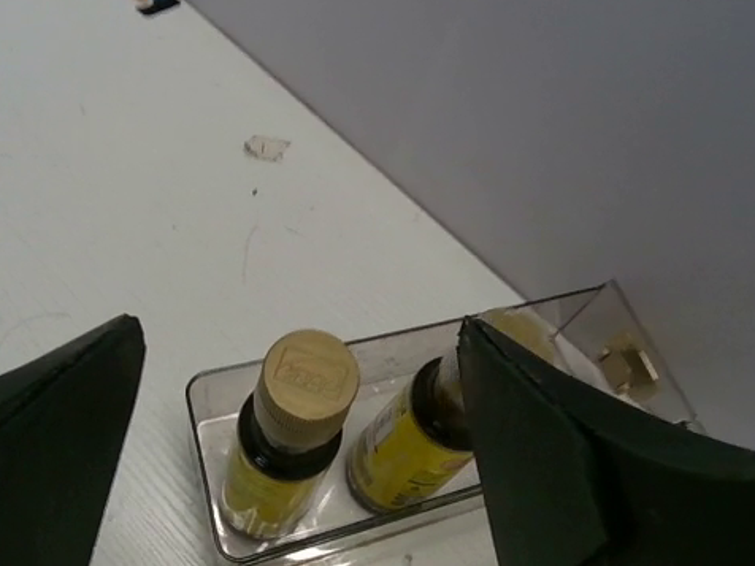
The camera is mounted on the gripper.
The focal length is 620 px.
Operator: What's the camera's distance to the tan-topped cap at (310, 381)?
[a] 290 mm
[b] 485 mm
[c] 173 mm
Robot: c
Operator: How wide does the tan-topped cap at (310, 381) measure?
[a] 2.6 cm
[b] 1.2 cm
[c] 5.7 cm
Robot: a
